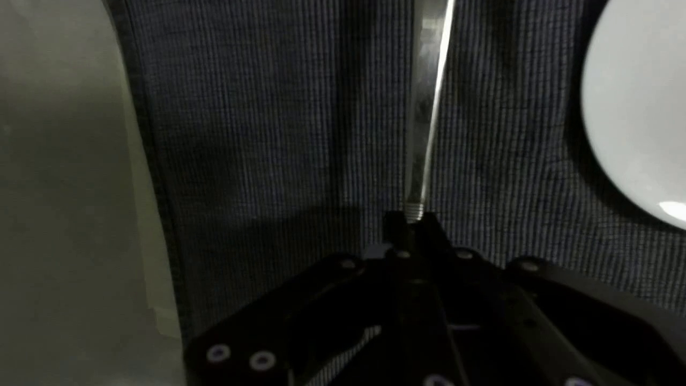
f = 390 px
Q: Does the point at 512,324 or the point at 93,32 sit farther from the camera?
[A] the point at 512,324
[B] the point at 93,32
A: B
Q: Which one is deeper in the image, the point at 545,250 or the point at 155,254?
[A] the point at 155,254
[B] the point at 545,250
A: A
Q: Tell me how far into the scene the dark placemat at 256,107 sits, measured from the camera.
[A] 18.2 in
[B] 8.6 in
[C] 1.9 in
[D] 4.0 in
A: B
